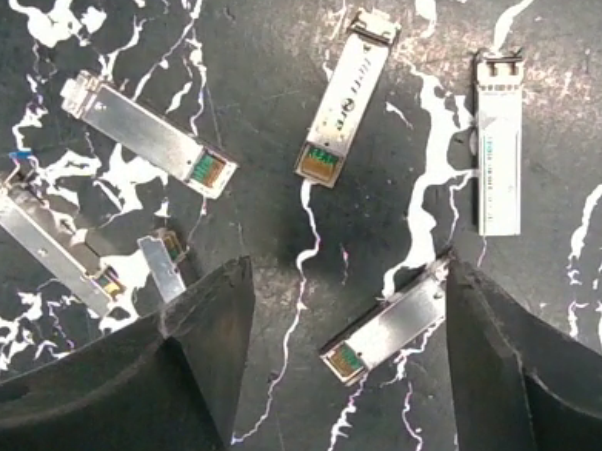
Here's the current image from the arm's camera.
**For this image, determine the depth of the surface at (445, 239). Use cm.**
21.6

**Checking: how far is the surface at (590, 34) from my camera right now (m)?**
0.198

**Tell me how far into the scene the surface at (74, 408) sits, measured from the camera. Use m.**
0.071

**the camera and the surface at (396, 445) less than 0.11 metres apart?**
No.

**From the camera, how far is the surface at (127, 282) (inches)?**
9.1

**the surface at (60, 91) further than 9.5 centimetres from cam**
Yes.

